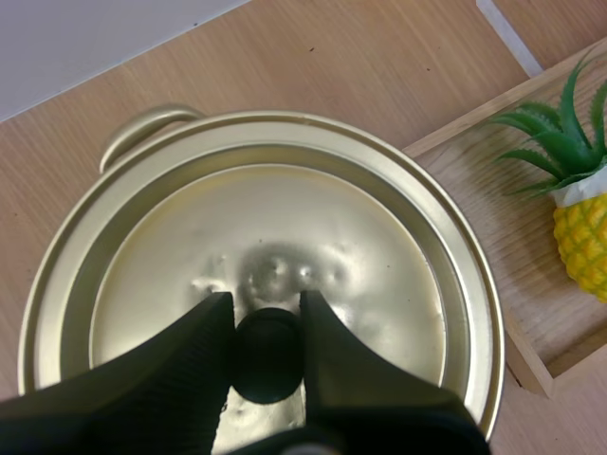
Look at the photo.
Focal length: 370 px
Report the depth value at the knob at (267,356). In centimeters, please.
11.4 centimeters

Between point (408,286) and point (78,109), which is at greater depth?
point (78,109)

Pick the nearer of point (516,362) and point (429,54).
point (516,362)

which of point (107,209) and point (530,283) does the camera see from farther away
point (530,283)

Based on this photo, what's the distance between point (429,54) and point (410,344)? In centimeters, please.
20.3 centimeters

i need the depth for point (410,344)
In centimeters, please.
15.0 centimeters

